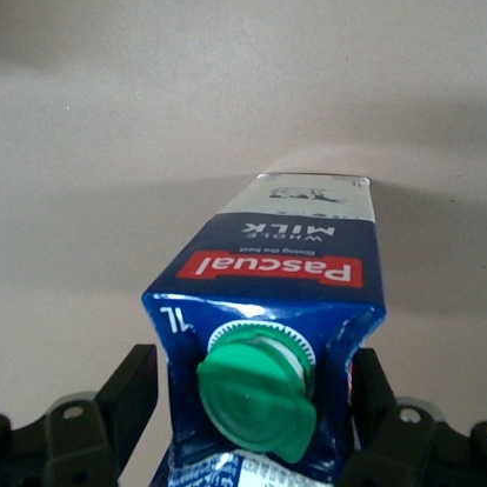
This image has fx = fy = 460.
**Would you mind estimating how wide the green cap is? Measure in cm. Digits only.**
3.3

